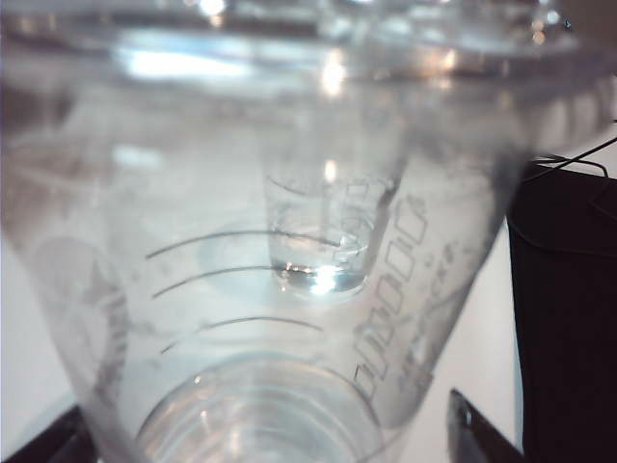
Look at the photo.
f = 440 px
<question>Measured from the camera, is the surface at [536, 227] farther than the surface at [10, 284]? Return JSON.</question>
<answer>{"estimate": true}</answer>
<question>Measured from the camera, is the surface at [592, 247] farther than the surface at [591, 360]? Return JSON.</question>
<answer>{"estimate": true}</answer>
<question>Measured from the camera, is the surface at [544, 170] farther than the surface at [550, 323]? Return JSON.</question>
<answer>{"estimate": true}</answer>
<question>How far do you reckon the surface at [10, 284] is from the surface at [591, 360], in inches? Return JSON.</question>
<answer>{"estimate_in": 11.8}</answer>
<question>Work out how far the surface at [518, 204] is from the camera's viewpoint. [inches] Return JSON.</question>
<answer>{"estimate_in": 14.4}</answer>
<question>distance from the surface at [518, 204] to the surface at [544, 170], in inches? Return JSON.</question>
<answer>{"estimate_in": 4.2}</answer>
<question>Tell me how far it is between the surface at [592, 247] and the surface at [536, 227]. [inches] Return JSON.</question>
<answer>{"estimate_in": 1.5}</answer>
